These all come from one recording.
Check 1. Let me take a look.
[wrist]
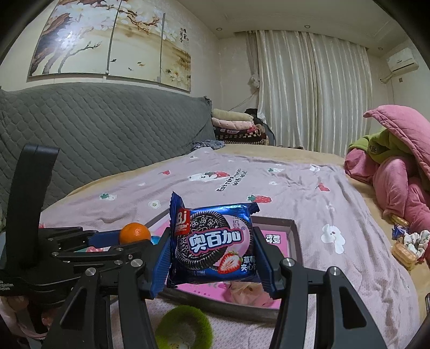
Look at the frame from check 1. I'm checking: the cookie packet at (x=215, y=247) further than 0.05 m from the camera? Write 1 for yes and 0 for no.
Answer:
1
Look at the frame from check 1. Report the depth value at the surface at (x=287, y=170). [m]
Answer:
0.725 m
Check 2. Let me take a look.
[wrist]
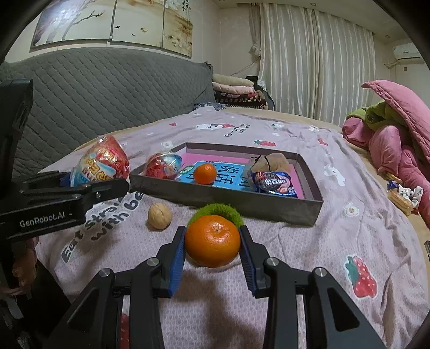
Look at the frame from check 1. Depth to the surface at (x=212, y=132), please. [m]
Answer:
1.886 m
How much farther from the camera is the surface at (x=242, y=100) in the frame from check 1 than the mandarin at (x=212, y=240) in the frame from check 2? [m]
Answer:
2.433 m
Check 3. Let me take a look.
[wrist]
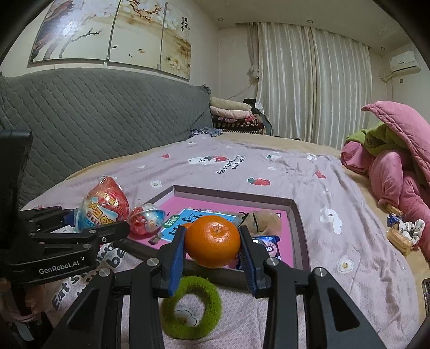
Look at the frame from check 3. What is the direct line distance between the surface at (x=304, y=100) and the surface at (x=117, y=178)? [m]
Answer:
2.767 m
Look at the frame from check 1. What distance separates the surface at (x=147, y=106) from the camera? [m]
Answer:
0.982 m
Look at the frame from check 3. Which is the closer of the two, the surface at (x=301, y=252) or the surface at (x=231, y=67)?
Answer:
The surface at (x=301, y=252)
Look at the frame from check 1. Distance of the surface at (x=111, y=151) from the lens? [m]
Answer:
0.759 m
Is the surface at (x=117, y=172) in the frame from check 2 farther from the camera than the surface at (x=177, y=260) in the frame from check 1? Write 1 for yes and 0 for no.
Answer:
1
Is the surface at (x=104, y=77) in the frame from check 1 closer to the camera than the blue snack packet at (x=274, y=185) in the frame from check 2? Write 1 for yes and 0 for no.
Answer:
0
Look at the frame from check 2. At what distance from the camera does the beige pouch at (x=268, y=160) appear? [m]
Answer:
0.272 m
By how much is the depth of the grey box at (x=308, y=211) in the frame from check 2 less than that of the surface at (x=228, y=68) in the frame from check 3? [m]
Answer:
2.171 m
